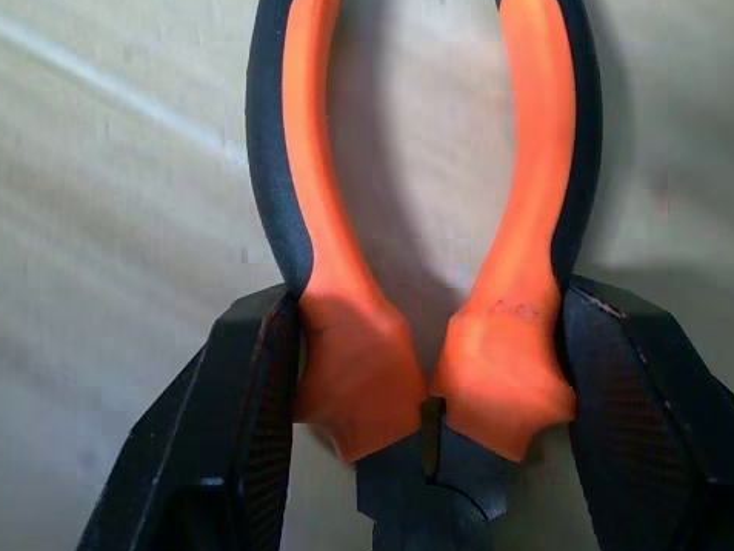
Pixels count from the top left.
Which of the two, the pliers @ 354,340 or pixel 176,444, is further from the camera?
the pliers @ 354,340

Need to know the nearer one: pixel 650,133 or pixel 588,410.
pixel 588,410

What depth would a depth sensor at the camera report for pixel 117,211?
0.108m

What's the straight distance from pixel 588,410 over to the pliers @ 354,340?
0.034m

For this image, determine the depth of pixel 345,222.
0.092m

Work out how far pixel 16,425 is from pixel 300,459.
0.047m

